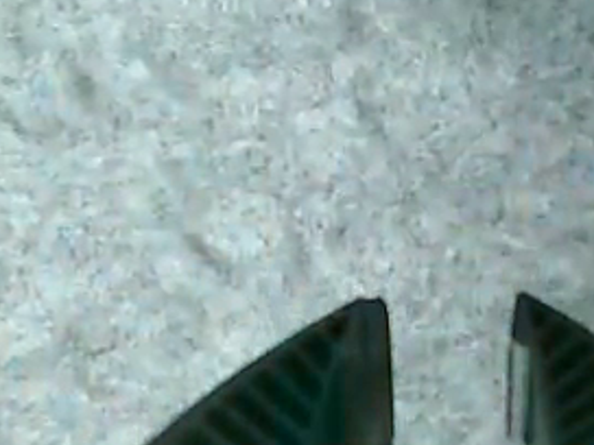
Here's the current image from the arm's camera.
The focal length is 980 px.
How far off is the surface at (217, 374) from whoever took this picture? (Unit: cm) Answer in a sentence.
The range from the camera to the surface at (217, 374) is 19.4 centimetres.
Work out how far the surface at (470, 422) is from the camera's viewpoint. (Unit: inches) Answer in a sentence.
The surface at (470, 422) is at a depth of 7.6 inches.
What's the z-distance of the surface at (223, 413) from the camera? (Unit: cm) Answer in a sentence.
The estimated depth of the surface at (223, 413) from the camera is 11.0 centimetres.
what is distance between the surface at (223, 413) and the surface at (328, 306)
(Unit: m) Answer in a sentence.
Measured point to point, the surface at (223, 413) and the surface at (328, 306) are 0.074 metres apart.
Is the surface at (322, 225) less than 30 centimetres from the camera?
Yep
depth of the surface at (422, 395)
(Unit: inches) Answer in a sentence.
Along the camera's viewing axis, the surface at (422, 395) is 7.5 inches out.
